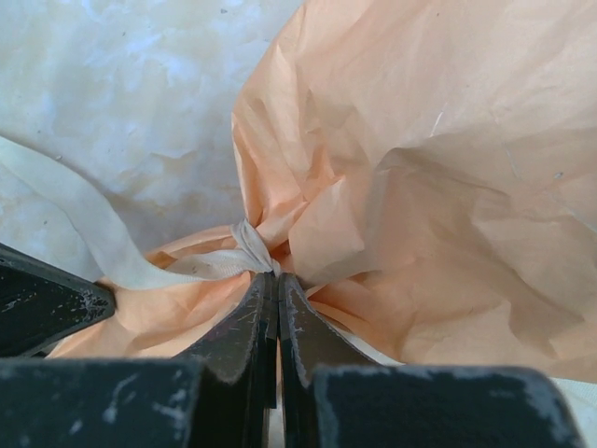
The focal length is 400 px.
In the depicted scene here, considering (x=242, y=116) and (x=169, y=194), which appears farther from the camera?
(x=169, y=194)

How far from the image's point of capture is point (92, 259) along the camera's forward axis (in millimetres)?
230

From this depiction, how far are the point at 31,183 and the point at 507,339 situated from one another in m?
0.271

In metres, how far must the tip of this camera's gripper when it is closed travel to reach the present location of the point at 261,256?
0.018

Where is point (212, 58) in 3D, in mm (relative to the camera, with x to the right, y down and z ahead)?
(-50, -95, 231)

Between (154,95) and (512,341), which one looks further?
(154,95)

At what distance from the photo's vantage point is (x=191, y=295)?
0.183 metres

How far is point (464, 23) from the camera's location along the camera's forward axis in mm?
164

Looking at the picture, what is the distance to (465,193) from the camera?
167 mm

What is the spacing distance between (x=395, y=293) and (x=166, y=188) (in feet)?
0.452

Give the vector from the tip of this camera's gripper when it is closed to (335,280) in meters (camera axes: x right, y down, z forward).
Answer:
(0.023, 0.002, 0.016)

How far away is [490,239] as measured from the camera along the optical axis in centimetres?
16.6

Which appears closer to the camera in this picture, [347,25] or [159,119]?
[347,25]

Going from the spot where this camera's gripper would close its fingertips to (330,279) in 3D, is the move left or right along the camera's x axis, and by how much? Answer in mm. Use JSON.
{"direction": "right", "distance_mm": 21}

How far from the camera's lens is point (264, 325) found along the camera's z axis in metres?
0.098

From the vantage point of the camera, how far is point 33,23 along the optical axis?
0.830ft

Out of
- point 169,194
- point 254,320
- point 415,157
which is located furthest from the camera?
point 169,194

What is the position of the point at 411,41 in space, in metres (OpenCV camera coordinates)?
(0.045, -0.073, 0.163)

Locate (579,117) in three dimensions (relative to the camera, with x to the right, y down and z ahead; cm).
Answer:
(11.4, -4.3, 16.5)

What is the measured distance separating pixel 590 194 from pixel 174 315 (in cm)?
18.7

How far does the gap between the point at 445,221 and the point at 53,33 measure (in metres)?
0.260

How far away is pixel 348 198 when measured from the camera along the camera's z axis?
16.0 centimetres

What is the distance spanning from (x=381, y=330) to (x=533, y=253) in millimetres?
69

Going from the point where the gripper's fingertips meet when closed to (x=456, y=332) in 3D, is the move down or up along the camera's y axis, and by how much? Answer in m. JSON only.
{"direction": "down", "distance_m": 0.023}

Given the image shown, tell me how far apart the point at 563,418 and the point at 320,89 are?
14.8cm

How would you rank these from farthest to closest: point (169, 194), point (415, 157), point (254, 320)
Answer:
point (169, 194)
point (415, 157)
point (254, 320)

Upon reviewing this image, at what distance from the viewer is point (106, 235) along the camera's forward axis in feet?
0.738
